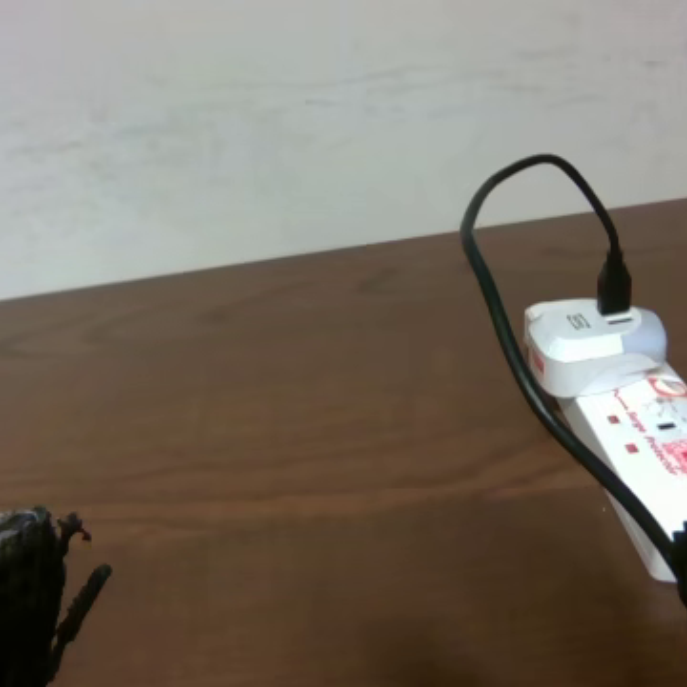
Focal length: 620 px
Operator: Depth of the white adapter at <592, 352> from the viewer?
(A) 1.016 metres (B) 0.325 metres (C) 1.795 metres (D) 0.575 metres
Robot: (B)
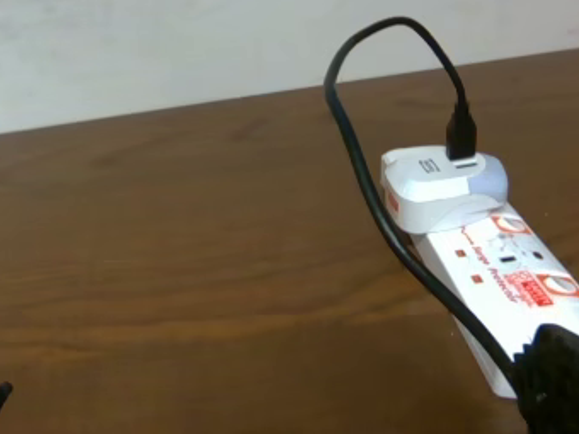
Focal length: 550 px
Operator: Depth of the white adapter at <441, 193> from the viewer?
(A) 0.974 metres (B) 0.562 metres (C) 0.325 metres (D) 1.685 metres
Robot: (C)
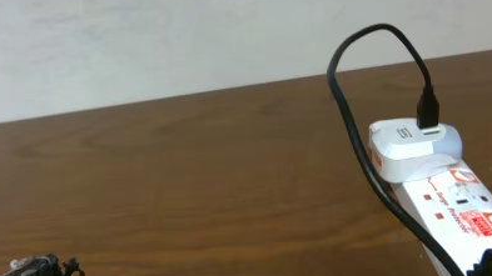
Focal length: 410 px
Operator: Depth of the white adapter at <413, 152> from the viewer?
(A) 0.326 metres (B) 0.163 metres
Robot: (A)
